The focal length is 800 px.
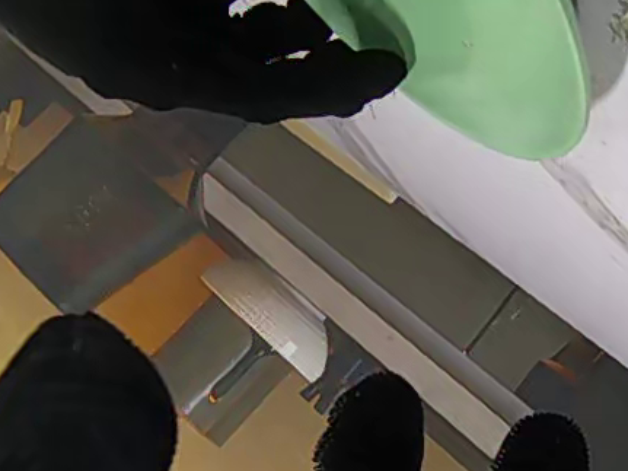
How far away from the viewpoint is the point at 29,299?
0.755 metres

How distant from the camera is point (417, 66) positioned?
31.6 centimetres

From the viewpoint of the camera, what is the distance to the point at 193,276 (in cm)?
70.0

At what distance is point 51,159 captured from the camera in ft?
2.674

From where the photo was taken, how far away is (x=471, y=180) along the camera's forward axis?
448 mm

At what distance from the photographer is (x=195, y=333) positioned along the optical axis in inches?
26.66

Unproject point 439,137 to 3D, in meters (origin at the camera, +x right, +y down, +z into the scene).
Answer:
(0.069, -0.053, 0.443)

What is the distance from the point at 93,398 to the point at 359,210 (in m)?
0.591

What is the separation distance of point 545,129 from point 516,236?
219 mm

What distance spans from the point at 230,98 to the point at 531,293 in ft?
1.072

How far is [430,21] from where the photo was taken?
0.944ft

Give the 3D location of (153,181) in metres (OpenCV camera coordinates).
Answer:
(-0.135, -0.043, 0.760)

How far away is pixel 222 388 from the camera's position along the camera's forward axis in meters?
0.645

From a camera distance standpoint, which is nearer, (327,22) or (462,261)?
(327,22)

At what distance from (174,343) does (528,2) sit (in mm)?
511

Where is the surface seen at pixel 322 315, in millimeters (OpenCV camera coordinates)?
(8, 64, 635)

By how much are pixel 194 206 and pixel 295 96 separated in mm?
441

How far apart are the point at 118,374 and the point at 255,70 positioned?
0.761ft

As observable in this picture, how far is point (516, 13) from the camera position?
23.6cm
